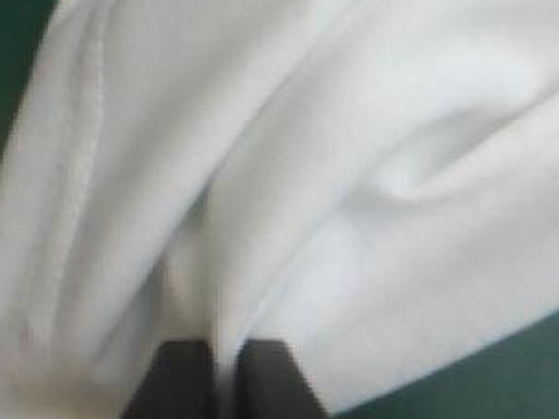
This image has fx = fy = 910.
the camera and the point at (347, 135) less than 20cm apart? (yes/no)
Yes.

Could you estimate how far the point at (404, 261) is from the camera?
13cm.

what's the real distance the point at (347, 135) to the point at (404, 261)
2cm.

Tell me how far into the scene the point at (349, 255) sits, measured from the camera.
13cm.

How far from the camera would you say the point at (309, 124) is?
13cm.

